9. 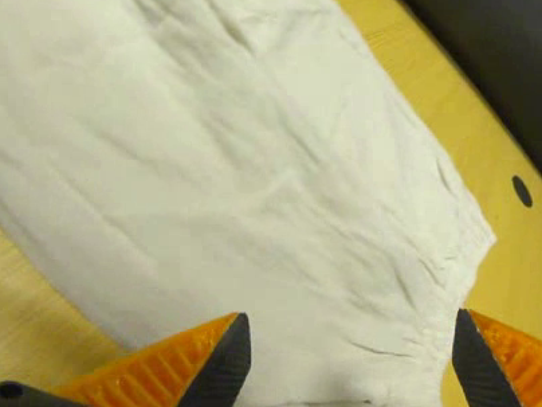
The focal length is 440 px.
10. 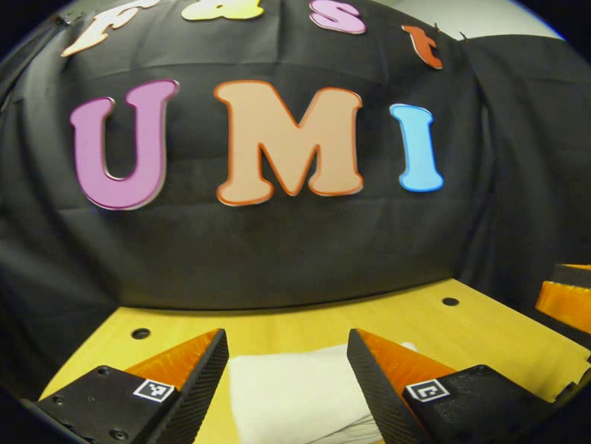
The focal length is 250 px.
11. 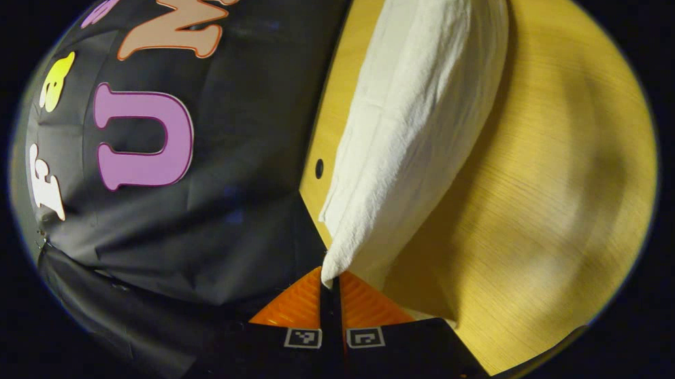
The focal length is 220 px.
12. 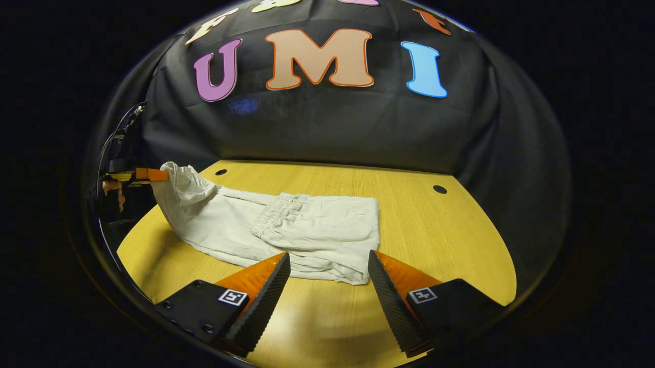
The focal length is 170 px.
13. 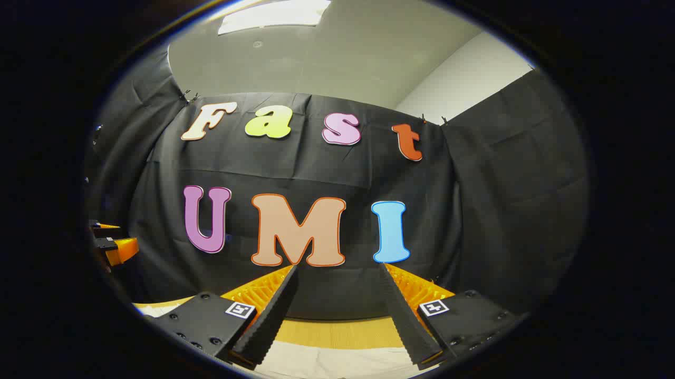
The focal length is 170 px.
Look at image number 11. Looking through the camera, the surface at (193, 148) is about 436 mm away.
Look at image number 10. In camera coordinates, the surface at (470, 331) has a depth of 398 mm.
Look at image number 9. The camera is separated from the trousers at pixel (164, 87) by 248 mm.
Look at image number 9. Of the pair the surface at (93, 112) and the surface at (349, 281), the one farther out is the surface at (349, 281).
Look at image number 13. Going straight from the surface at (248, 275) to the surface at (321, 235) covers 363 mm.
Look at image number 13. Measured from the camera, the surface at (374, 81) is 1509 mm away.
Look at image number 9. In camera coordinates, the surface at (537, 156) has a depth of 649 mm.
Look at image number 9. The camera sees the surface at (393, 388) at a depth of 246 mm.
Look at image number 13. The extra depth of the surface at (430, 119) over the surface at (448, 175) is 439 mm.
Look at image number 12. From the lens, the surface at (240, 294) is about 64 mm away.
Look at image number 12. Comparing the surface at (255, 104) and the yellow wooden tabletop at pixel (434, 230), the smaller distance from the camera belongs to the yellow wooden tabletop at pixel (434, 230).
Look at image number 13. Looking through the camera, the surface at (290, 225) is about 595 mm away.
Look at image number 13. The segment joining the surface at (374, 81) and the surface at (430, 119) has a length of 852 mm.
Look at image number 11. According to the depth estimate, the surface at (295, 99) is 520 mm from the camera.
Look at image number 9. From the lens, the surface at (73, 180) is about 195 mm away.
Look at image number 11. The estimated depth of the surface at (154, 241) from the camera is 445 mm.
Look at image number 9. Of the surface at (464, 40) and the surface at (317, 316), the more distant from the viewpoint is the surface at (464, 40).
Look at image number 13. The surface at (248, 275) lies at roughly 533 mm from the camera.
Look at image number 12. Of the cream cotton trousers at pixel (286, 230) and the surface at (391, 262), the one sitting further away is the cream cotton trousers at pixel (286, 230).
